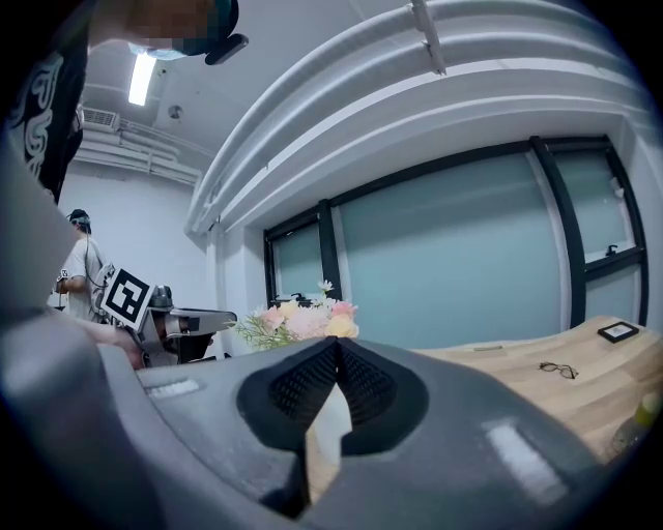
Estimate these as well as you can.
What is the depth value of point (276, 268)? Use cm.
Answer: Looks like 178.1 centimetres.
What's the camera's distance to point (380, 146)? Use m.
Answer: That's 0.772 metres.
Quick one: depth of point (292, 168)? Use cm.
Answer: 114.6 centimetres, roughly.
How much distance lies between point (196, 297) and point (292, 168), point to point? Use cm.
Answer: 223.7 centimetres or so.
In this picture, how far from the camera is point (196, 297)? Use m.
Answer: Looks like 1.844 metres.
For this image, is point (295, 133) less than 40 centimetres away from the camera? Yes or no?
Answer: No
